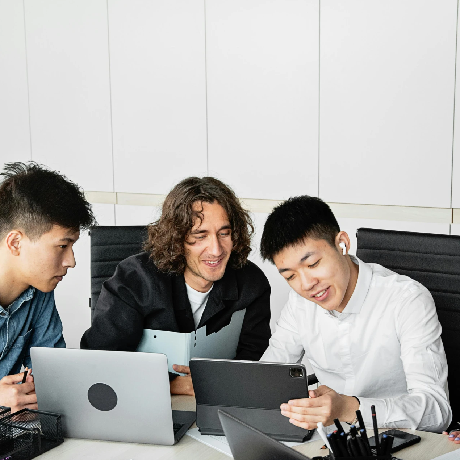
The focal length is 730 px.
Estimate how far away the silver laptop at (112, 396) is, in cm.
165.2
